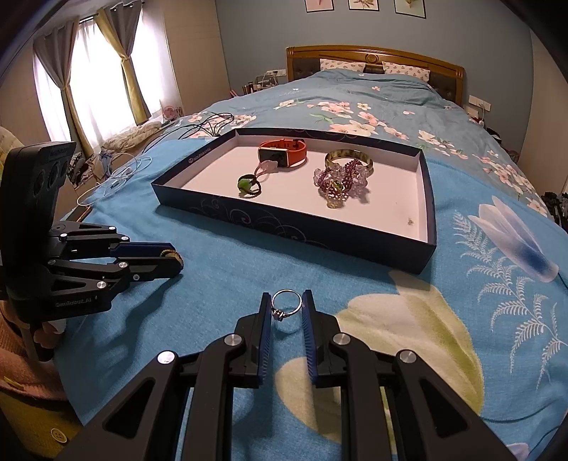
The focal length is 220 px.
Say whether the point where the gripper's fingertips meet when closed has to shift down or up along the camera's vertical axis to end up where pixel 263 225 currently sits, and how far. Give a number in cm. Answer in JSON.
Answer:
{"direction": "up", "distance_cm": 5.3}

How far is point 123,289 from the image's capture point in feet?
0.390

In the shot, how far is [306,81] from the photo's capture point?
1375mm

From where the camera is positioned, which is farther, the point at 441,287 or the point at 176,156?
the point at 176,156

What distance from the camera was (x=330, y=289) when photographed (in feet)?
0.473

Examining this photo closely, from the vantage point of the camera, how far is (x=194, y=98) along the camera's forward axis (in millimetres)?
1946

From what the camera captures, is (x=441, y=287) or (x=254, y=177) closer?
(x=441, y=287)

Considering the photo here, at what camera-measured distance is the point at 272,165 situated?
10.07 inches

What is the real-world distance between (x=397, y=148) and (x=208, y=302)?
281 millimetres

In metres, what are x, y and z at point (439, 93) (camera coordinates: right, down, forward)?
(1.350, -1.339, 1.185)

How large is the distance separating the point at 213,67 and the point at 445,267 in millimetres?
3021

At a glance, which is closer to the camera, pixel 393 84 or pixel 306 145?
pixel 306 145

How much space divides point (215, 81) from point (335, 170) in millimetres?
2859

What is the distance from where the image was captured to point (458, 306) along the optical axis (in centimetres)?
11.7

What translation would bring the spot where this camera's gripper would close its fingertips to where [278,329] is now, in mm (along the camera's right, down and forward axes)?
(-5, 16, 0)

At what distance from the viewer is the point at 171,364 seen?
0.198 feet

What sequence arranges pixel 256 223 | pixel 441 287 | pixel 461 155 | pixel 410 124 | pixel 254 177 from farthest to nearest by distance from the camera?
pixel 410 124 → pixel 461 155 → pixel 254 177 → pixel 256 223 → pixel 441 287

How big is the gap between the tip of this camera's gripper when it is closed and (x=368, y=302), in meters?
0.054

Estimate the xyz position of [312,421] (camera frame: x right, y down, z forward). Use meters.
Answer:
(0.015, 0.094, 0.088)

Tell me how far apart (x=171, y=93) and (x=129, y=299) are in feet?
8.764

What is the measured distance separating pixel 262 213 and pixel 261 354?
117 millimetres

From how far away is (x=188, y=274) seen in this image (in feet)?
0.543

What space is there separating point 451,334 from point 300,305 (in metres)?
0.108

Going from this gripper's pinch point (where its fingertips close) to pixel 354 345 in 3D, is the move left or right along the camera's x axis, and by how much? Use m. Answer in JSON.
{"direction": "right", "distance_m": 0.025}

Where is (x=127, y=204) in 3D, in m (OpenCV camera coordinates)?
(-0.236, -0.062, 0.261)

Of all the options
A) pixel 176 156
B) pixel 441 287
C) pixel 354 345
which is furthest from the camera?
pixel 176 156

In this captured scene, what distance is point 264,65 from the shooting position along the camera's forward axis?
1.899 meters
